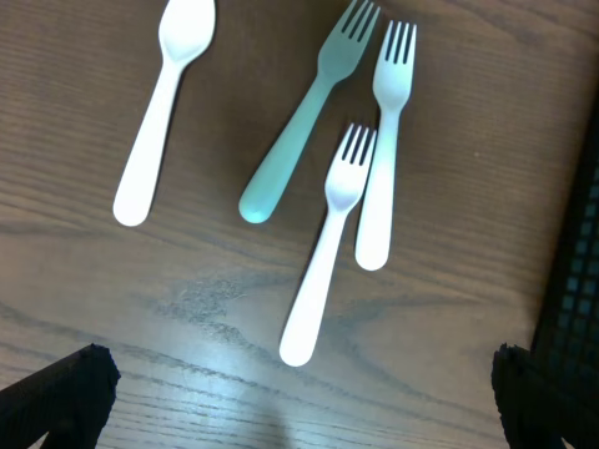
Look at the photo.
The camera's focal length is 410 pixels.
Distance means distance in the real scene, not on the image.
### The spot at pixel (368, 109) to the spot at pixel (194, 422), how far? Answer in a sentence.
That's roughly 23.7 centimeters.

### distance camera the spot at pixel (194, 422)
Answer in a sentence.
The spot at pixel (194, 422) sits about 26.5 centimeters away.

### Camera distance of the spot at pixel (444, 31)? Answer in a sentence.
The spot at pixel (444, 31) sits about 27.5 centimeters away.

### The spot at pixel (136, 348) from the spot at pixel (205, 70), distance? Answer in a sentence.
They're about 18.7 centimeters apart.

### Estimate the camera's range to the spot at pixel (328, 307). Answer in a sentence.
The depth is 27.0 centimeters.

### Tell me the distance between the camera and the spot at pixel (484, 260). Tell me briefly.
Estimated at 27.7 centimeters.

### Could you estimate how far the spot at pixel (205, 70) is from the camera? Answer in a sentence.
The camera is 26.4 centimeters from the spot at pixel (205, 70).

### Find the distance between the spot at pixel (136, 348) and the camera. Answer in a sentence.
That's 26.2 centimeters.

